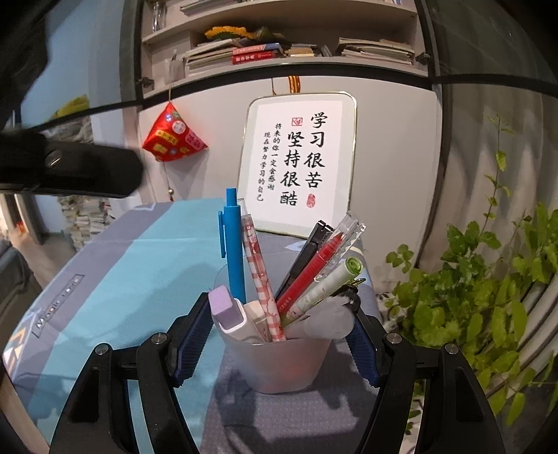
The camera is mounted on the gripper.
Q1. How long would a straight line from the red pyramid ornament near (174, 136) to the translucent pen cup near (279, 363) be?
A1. 25.2in

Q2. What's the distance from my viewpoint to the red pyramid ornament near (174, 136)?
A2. 21.0in

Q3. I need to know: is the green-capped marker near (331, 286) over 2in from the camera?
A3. Yes

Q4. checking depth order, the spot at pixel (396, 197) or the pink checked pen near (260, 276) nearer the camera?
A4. The pink checked pen near (260, 276)

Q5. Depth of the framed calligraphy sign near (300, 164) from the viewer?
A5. 12.5in

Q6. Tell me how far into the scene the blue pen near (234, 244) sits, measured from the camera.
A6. 5.0in

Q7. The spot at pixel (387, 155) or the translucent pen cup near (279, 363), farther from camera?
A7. The spot at pixel (387, 155)

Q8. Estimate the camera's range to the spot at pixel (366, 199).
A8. 26.0in

